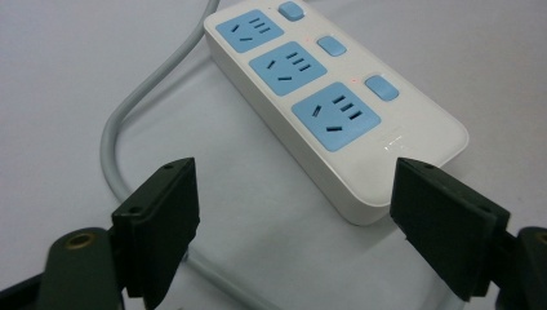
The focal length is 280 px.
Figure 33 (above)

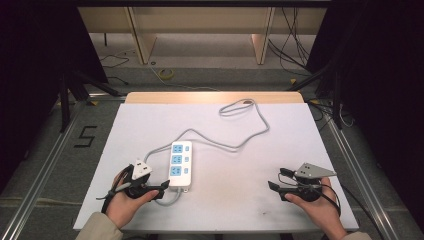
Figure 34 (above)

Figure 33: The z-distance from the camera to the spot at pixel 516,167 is 16.1 centimeters.
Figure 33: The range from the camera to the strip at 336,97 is 14.9 centimeters.
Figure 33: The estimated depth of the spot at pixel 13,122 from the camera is 18.5 centimeters.
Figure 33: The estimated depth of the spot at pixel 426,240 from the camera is 8.1 centimeters.
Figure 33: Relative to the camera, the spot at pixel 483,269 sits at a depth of 6.5 centimeters.
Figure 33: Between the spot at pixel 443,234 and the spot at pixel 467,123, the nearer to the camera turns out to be the spot at pixel 443,234.
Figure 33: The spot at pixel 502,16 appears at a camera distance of 23.2 centimeters.
